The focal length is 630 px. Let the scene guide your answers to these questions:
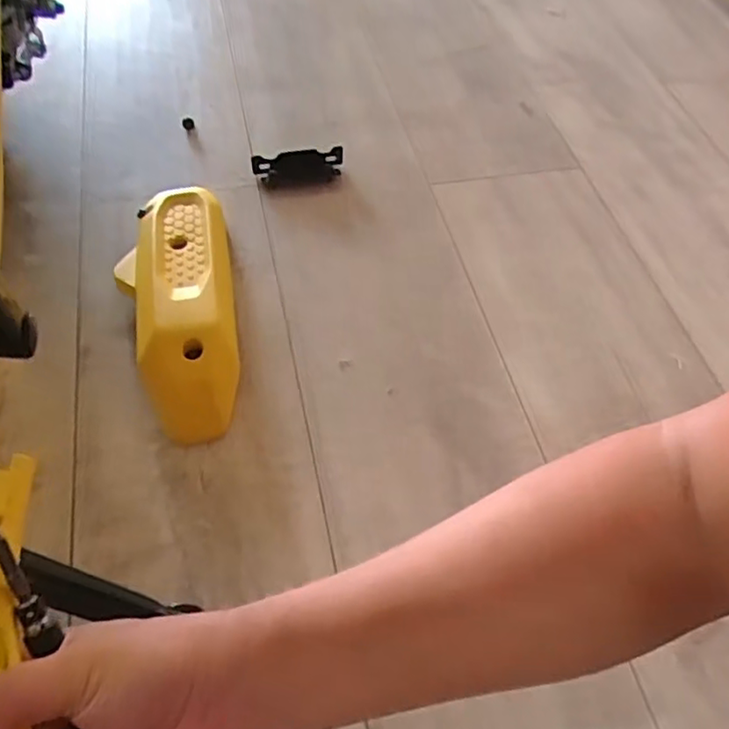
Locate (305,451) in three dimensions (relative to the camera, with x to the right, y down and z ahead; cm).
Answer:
(-5.2, 7.6, 55.9)

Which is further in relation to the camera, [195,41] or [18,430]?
[195,41]

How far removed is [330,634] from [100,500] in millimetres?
329

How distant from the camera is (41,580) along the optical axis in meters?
0.397

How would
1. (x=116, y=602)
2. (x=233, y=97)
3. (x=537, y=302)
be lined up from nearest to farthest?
(x=116, y=602), (x=537, y=302), (x=233, y=97)

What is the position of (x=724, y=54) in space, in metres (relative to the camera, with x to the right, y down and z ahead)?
(0.611, -0.526, 1.076)

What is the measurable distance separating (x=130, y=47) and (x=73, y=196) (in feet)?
0.919

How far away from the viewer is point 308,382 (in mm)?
606

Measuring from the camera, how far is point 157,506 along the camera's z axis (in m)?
0.532

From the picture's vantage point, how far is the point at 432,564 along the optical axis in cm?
29.7

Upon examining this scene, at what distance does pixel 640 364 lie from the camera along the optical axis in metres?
0.636

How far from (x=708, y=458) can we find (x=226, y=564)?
0.367 meters

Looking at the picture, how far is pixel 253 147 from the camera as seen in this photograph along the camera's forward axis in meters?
0.797

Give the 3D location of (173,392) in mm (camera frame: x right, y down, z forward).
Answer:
(-167, 24, 554)

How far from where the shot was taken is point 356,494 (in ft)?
1.773

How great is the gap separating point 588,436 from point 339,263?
306mm

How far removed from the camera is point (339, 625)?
282 millimetres

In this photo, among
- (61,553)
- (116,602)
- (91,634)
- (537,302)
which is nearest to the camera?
(91,634)

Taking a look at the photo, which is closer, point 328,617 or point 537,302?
point 328,617

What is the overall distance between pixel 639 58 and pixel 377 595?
1.035 m

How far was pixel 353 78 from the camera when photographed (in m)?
0.883

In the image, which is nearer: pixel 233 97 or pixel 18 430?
pixel 18 430

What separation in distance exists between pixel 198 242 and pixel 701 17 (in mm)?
976
